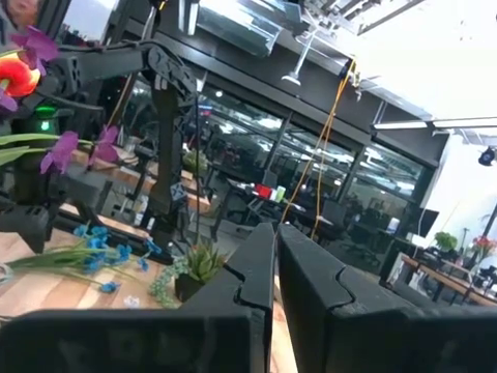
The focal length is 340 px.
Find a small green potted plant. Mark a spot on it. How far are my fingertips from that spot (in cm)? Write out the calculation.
Where the fingertips would meet: at (284, 242), depth ≈ 10.9 cm
Small green potted plant: at (205, 260), depth ≈ 57.9 cm
Forward = object depth − fingertip depth = 57.9 − 10.9 = 47.0 cm
Right of the fingertips ≈ -8.8 cm
Down from the fingertips ≈ 11.2 cm
Total distance = √(forward² + right² + down²) = √(47.0² + (-8.8)² + 11.2²) = 49.1 cm
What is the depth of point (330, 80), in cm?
452.1
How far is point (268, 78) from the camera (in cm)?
440.8
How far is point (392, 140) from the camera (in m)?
4.715
